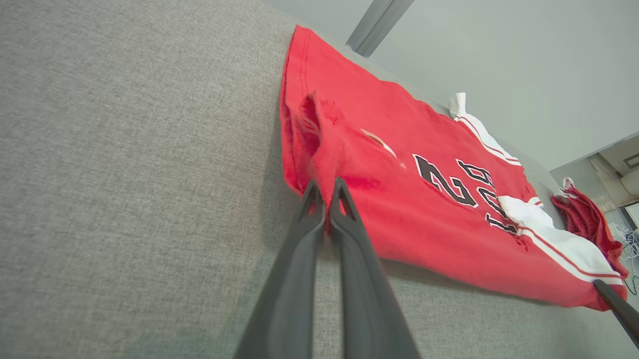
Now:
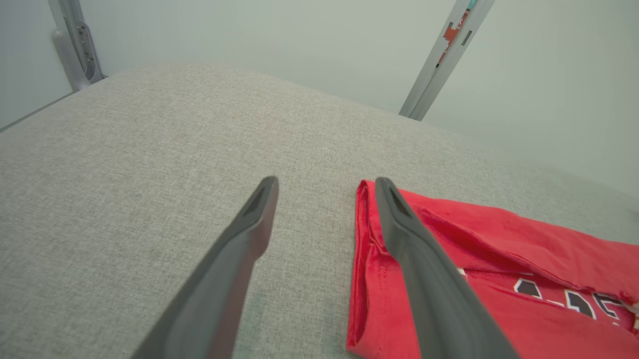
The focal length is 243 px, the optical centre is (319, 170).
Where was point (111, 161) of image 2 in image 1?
out of view
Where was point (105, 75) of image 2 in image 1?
out of view
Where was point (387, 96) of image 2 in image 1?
[335, 17]
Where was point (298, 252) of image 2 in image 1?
[123, 273]
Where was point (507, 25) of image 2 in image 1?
out of view
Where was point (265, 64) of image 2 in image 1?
out of view
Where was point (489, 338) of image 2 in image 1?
on the gripper
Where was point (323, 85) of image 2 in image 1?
out of view
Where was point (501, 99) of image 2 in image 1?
[455, 47]
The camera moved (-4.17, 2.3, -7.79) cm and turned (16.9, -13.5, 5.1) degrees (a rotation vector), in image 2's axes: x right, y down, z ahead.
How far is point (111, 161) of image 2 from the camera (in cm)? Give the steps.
Match in image 1: out of view, so can't triangulate
Depth ≈ 20.1 cm
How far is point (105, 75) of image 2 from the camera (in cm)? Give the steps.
Match in image 1: out of view, so can't triangulate
Depth ≈ 78.3 cm
